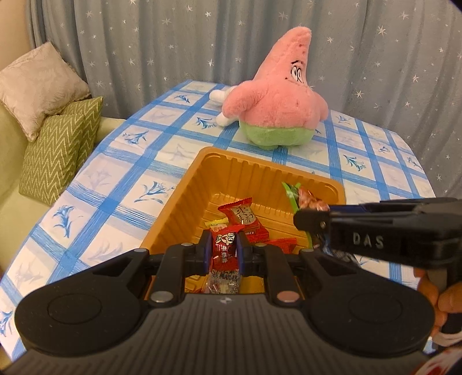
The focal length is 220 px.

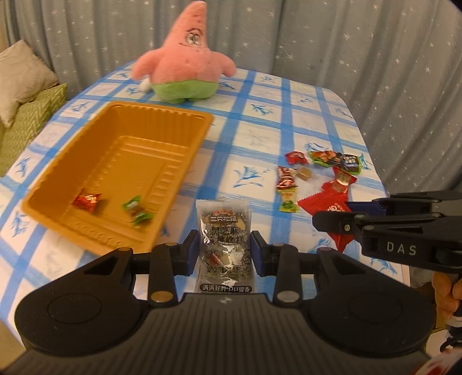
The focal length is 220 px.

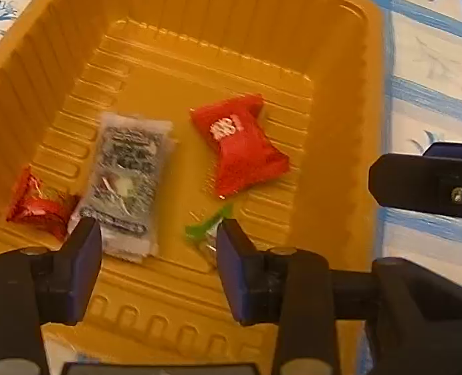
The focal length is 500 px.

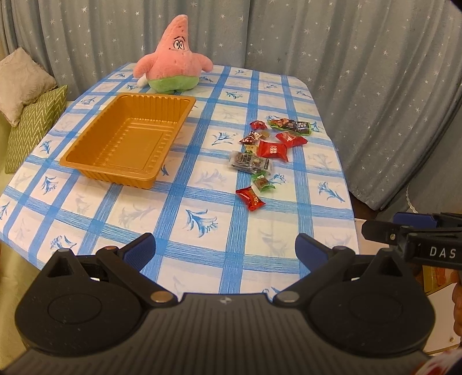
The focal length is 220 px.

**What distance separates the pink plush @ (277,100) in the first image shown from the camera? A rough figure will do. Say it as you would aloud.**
Three hundred twenty-seven millimetres.

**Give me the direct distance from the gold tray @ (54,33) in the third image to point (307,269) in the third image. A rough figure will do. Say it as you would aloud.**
Two hundred thirty-four millimetres.

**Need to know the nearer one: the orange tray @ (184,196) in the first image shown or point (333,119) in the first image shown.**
The orange tray @ (184,196) in the first image shown.

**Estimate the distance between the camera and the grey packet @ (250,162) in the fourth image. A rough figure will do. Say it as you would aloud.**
Four hundred seven millimetres.

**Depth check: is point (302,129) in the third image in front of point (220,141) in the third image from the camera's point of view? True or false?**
False.

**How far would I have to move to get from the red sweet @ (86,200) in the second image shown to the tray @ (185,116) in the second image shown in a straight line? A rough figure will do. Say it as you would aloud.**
Two hundred nine millimetres.

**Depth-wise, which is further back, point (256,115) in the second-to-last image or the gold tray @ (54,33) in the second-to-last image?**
Point (256,115) in the second-to-last image.

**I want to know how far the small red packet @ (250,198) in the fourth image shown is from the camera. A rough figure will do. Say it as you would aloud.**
Three hundred fifty-six millimetres.

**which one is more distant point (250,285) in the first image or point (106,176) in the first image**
Point (106,176) in the first image.

